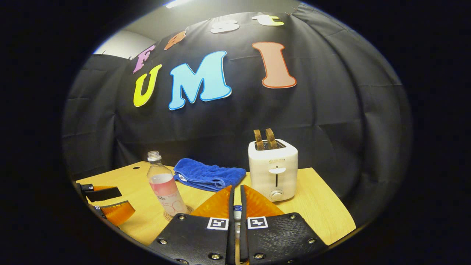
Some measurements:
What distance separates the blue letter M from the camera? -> About 45.9 cm.
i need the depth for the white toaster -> About 23.0 cm.
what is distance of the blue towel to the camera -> About 45.7 cm.
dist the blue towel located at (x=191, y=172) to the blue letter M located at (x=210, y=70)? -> About 52.7 cm.
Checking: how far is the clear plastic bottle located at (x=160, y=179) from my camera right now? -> About 16.6 cm.
